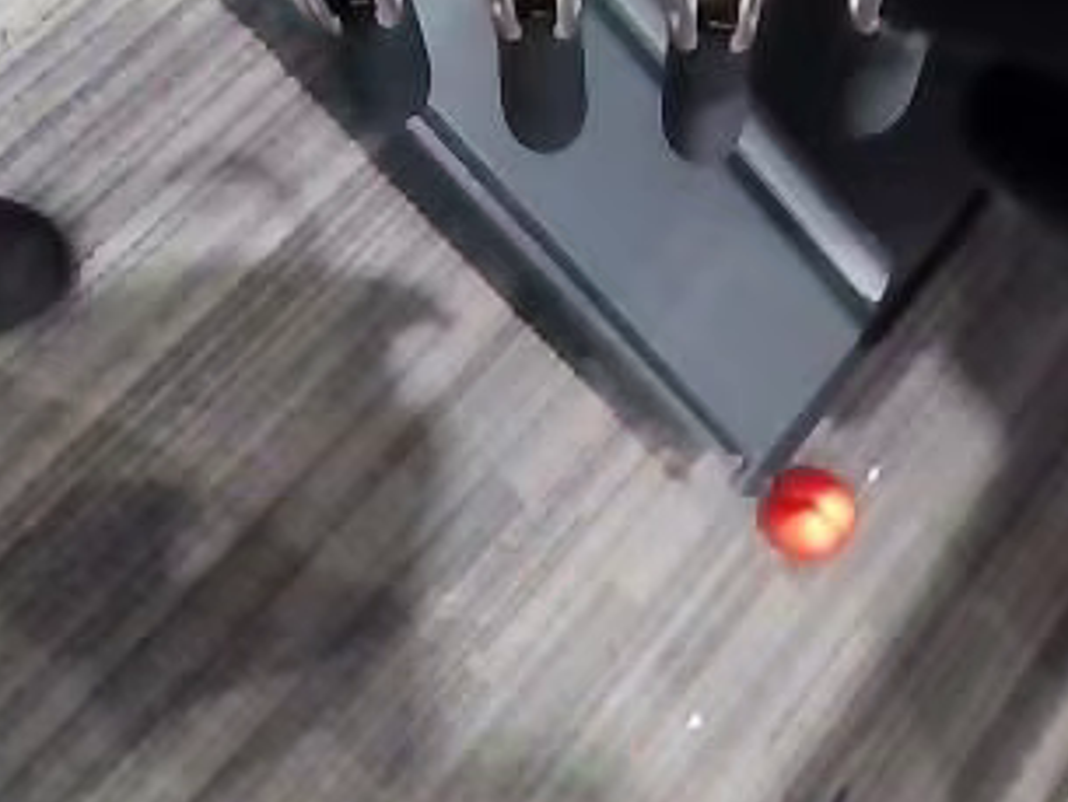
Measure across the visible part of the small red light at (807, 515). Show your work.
Real size ≈ 6.4 cm
Edge pixels: (782, 552), (835, 474)
Size in the image = sqrt((835 - 782)^2 + (552 - 474)^2) = 94 px
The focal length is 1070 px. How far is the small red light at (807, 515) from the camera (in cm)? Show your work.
Distance = focal length * real size / size in the image = 1070 * 6.4 / 94 = 72.9 cm
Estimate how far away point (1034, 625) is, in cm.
86.2
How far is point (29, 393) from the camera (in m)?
0.540
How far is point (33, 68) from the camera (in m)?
0.528
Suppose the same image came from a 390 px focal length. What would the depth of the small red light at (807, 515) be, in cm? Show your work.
Distance = focal length * real size / size in the image = 390 * 6.4 / 94 = 26.6 cm
